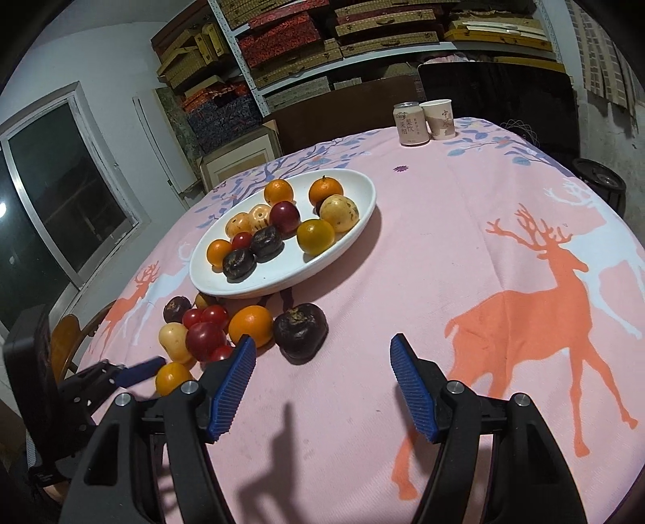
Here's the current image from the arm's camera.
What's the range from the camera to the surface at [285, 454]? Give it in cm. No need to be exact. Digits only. 13
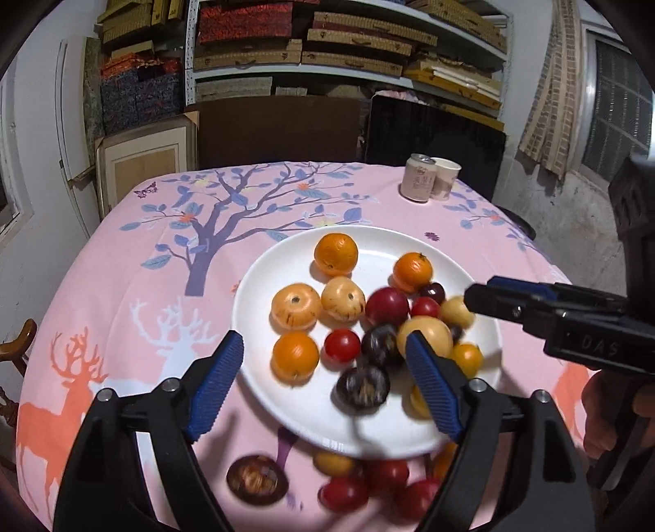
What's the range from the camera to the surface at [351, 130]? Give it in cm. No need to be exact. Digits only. 117
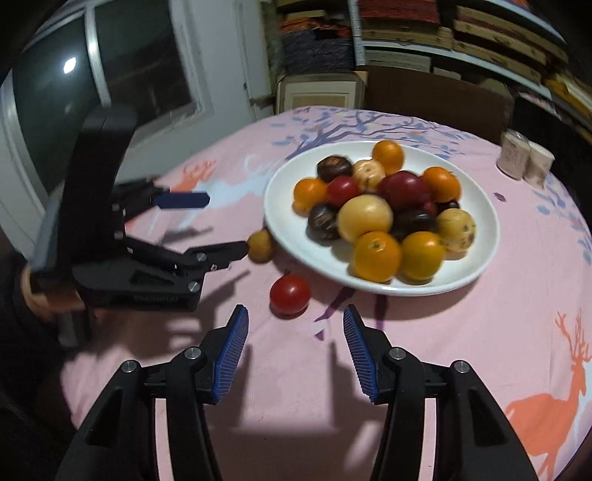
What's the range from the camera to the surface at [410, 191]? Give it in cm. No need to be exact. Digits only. 17
